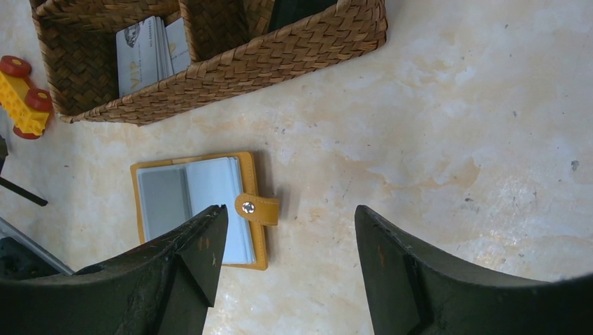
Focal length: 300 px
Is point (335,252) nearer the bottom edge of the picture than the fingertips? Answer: Yes.
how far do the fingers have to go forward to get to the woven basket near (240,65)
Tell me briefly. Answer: 3.7 in forward.
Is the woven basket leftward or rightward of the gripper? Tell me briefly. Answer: I'm going with left.
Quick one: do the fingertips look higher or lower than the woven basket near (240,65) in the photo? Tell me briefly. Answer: The fingertips are lower in the photo.
